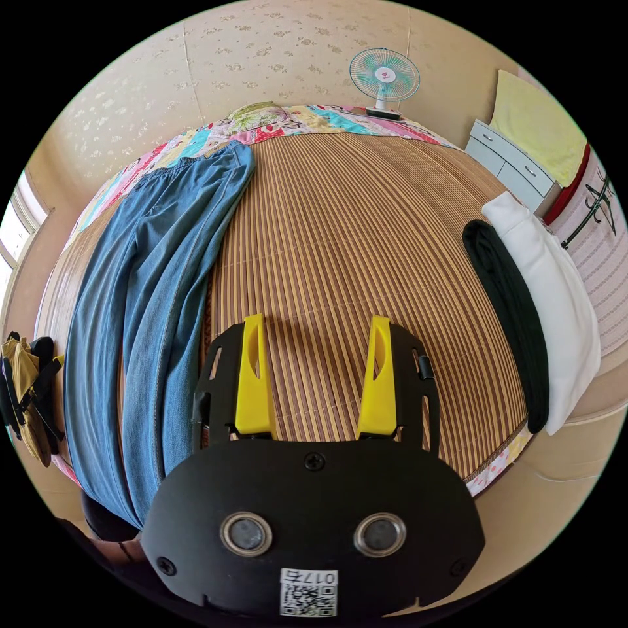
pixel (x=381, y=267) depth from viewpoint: 18 cm
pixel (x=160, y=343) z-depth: 14 cm
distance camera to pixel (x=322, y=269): 19 cm
